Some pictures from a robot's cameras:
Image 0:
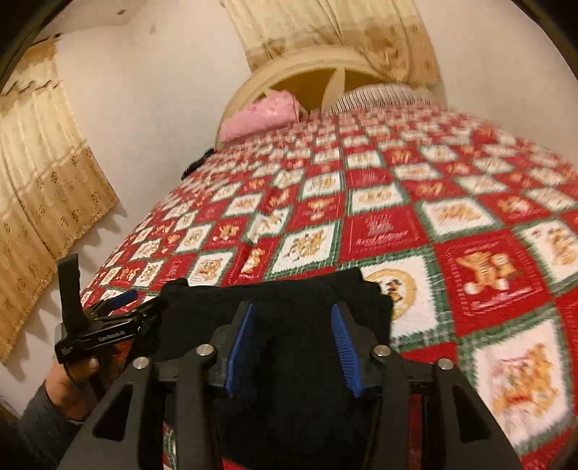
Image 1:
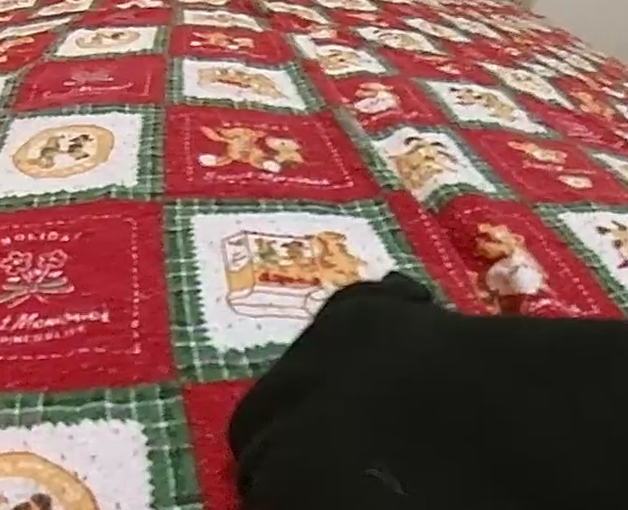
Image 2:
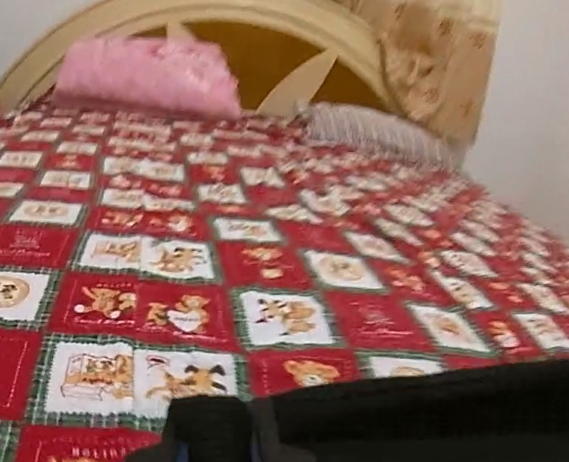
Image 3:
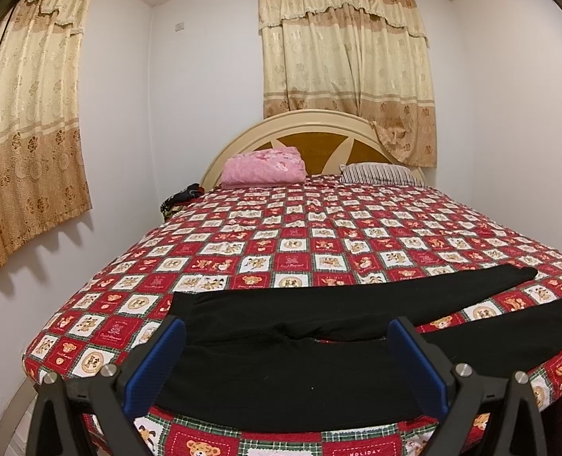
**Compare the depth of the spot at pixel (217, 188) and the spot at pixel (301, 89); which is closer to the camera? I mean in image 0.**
spot at pixel (217, 188)

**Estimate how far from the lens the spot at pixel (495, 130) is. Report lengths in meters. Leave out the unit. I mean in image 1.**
0.35

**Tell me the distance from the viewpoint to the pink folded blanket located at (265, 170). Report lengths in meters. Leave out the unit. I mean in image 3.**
1.57

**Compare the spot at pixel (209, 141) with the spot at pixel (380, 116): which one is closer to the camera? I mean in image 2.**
spot at pixel (209, 141)

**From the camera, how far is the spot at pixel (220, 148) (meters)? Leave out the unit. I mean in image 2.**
1.01

